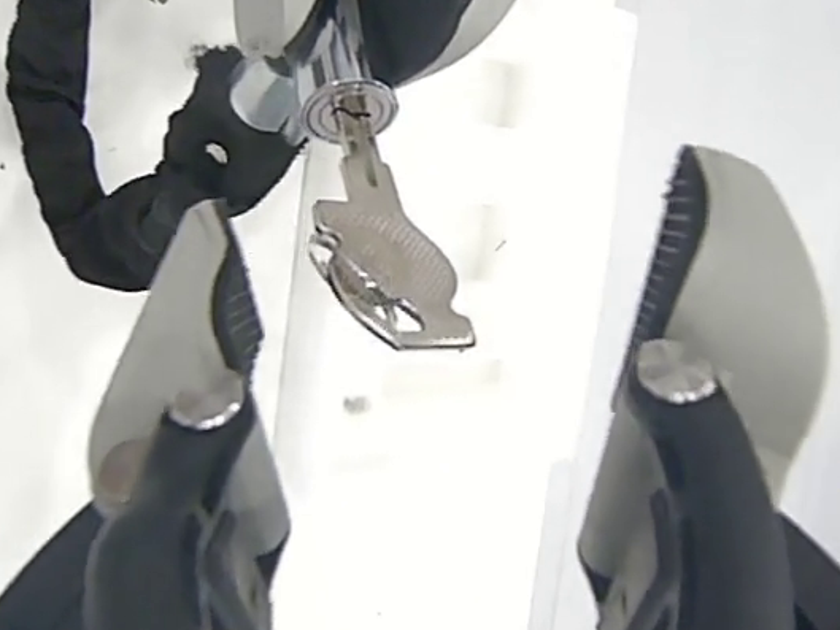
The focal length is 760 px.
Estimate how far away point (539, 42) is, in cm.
46.2
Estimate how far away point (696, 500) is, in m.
0.073
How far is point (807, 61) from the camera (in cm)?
181.8
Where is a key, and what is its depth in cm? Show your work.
Position in the image: (391, 278)
Edge pixels: (325, 276), (412, 224)
Apparent span = √((412 - 325)² + (276 - 224)²) = 101 px
Actual span ≈ 1.8 cm
Depth = focal length × actual span / apparent span = 760 × 1.8 / 101 = 13.5 cm
